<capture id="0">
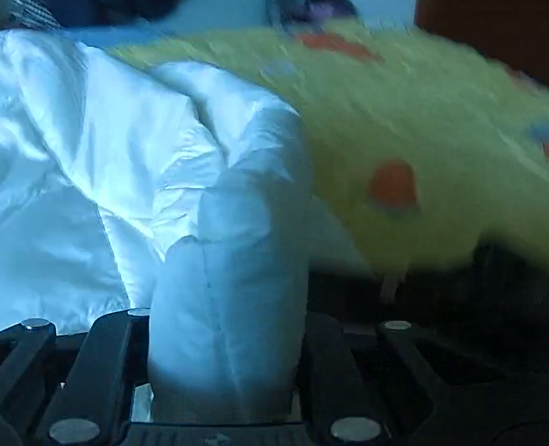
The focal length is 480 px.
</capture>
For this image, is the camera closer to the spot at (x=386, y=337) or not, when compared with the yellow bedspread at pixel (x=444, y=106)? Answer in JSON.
{"answer": true}
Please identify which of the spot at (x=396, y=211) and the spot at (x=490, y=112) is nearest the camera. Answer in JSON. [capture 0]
{"answer": "spot at (x=396, y=211)"}
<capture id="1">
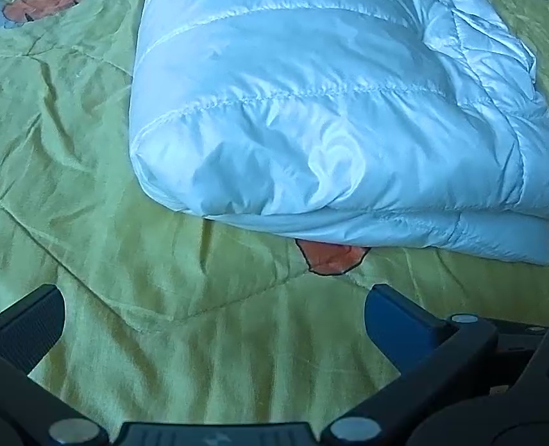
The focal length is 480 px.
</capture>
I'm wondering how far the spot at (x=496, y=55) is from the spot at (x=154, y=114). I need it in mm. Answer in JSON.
{"answer_mm": 197}
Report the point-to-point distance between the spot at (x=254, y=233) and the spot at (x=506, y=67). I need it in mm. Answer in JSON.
{"answer_mm": 173}
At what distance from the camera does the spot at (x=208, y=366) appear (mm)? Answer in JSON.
{"answer_mm": 192}
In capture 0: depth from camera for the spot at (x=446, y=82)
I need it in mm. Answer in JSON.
{"answer_mm": 645}
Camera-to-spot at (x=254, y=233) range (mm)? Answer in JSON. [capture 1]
{"answer_mm": 235}
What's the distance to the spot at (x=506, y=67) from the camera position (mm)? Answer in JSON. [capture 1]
{"answer_mm": 245}
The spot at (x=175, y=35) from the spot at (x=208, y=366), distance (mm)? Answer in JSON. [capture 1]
{"answer_mm": 158}
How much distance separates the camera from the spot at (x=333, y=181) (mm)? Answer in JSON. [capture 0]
{"answer_mm": 439}
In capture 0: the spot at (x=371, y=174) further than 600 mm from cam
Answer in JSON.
{"answer": false}
